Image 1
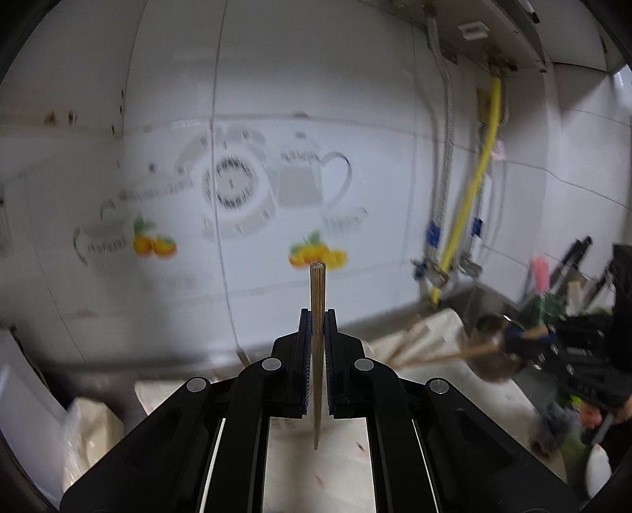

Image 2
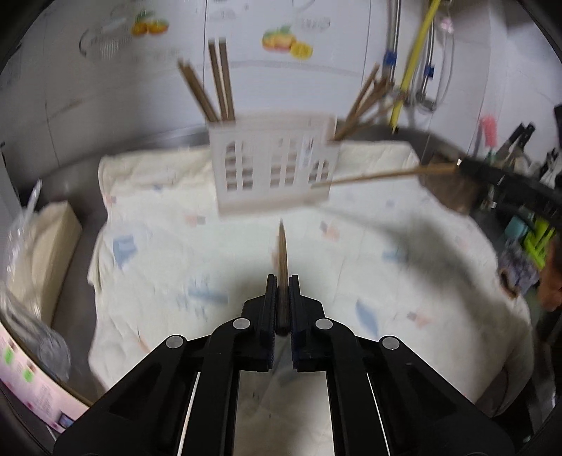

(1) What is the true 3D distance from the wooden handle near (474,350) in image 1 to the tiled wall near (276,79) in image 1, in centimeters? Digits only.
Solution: 63.4
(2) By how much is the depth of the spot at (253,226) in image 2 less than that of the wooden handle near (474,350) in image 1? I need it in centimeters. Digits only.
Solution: 12.5
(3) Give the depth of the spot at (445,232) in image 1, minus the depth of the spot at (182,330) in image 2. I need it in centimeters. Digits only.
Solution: 29.8
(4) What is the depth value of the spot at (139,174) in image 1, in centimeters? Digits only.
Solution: 23.1
